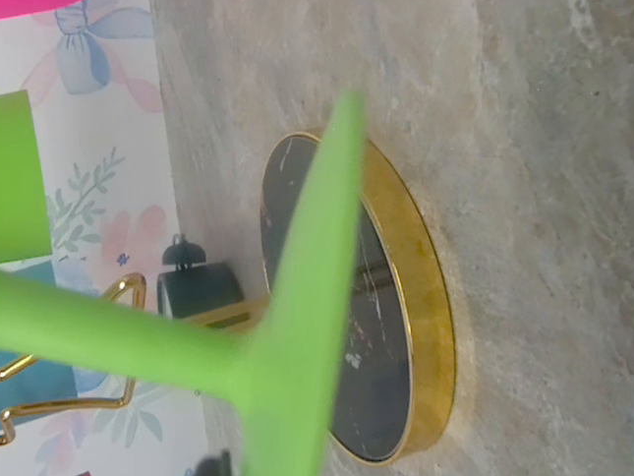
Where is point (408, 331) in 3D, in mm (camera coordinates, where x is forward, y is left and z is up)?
(281, -34, -33)

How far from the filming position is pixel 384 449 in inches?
12.76

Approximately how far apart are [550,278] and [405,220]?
68 mm

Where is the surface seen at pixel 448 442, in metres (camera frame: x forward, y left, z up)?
(0.314, -0.054, -0.079)

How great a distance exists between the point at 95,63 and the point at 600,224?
1.808 feet

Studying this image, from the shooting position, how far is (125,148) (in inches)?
26.41

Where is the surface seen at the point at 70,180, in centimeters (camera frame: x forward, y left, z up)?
(65.5, 25.6, 5.6)

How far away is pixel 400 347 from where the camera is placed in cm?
28.9

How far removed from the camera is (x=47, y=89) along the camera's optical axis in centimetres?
62.2

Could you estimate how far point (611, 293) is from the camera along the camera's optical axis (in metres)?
0.213

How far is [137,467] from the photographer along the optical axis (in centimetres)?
76.3

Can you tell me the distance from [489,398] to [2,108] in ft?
0.817

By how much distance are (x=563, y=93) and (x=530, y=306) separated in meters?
0.073

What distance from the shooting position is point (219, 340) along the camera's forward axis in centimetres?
9.6

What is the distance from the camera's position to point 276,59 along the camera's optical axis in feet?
1.251

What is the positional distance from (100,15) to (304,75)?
0.368 m

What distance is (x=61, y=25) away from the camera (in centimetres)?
61.2

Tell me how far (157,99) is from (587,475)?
21.32 inches
